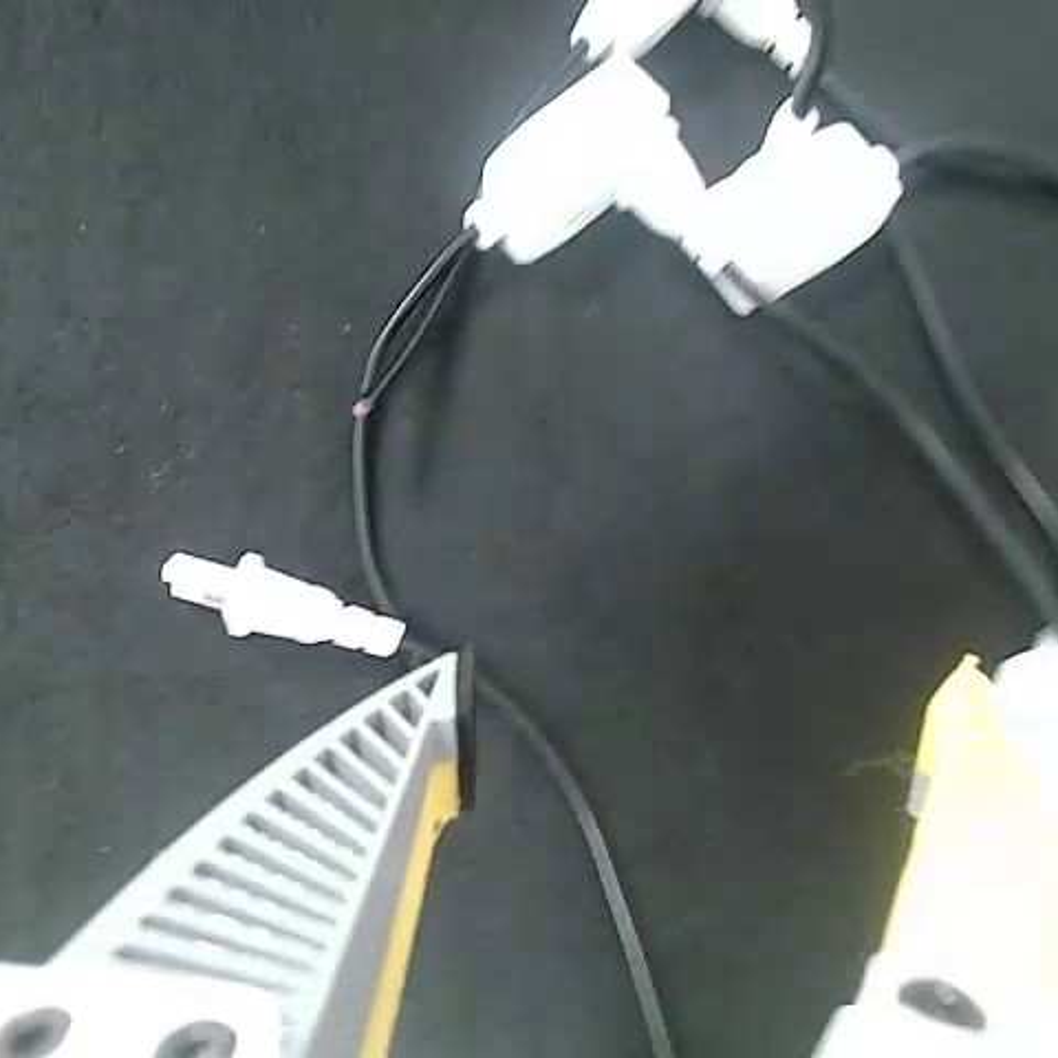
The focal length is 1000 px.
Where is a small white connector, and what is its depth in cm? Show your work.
Pixel: (261, 600)
Endpoints: (169, 559), (374, 656)
Size in pixels = √((374 - 169)² + (656 - 559)²) = 227 px
Physical size ≈ 5.2 cm
Distance from the camera = focal length · physical size / size in pixels = 1000 · 5.2 / 227 = 22.9 cm
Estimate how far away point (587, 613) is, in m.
0.249
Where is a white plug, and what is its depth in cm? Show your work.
Pixel: (814, 197)
Endpoints: (721, 294), (858, 135)
Size in pixels = √((858 - 721)² + (294 - 135)²) = 210 px
Physical size ≈ 5.4 cm
Distance from the camera = focal length · physical size / size in pixels = 1000 · 5.4 / 210 = 25.7 cm
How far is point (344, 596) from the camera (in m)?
0.242
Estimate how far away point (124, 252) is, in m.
0.253
